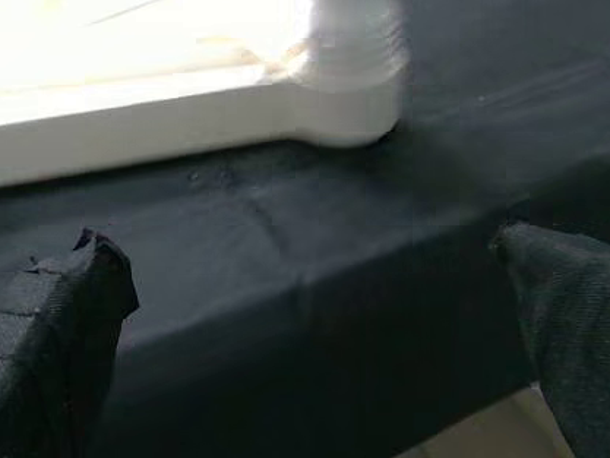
Work out how far pixel [530, 85] is from the camera's viewpoint.
Somewhere near 312 mm.
Work out how far pixel [266, 416] is from the camera's viewpoint.
Somewhere near 223 mm.
Work out how far the corner socket located at [351, 100] is from the camera's viewpoint.
Somewhere near 270 mm.
